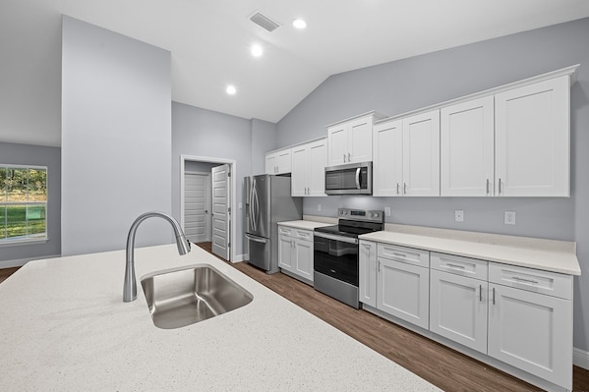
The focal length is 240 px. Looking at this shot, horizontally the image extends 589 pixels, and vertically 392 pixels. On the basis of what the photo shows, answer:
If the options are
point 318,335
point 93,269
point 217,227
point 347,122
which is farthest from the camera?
point 217,227

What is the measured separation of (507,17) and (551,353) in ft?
8.62

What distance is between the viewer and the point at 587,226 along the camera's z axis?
74.8 inches

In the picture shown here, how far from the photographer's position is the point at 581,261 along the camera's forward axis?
192 cm

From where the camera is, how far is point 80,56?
7.58 feet

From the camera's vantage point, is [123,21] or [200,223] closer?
[123,21]

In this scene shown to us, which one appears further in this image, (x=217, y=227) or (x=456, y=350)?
(x=217, y=227)

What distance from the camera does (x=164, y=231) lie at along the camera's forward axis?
270 centimetres

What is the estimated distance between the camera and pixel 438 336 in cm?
219

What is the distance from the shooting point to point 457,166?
2.31m

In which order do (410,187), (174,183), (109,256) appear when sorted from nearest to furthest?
(109,256) < (410,187) < (174,183)

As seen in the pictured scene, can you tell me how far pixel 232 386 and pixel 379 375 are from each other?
361 millimetres

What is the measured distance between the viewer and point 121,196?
8.08 ft

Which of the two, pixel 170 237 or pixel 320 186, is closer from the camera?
pixel 170 237

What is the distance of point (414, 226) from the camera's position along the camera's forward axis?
2880 millimetres

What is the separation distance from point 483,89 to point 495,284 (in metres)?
1.89

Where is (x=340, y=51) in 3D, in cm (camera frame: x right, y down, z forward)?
(59, -183, 310)

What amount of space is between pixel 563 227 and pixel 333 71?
324 cm

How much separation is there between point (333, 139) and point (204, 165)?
4497mm

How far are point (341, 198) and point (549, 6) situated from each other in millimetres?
2736

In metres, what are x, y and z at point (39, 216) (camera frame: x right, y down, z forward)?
(-5.17, 0.42, 4.96)

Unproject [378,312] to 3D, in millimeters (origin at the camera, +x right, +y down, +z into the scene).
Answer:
(936, 1310, 2683)

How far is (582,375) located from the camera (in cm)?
180
